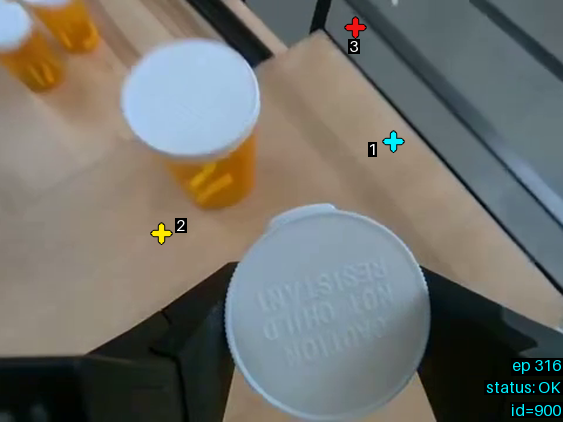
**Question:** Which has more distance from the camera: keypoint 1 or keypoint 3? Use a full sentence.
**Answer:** Between keypoint 3 and keypoint 1, the one lying at greater depth is keypoint 3.

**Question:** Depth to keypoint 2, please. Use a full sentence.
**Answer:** Relative to the camera, keypoint 2 sits at a depth of 17.5 cm.

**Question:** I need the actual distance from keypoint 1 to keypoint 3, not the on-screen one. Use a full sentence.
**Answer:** The 3D distance between keypoint 1 and keypoint 3 comes to 109.4 cm.

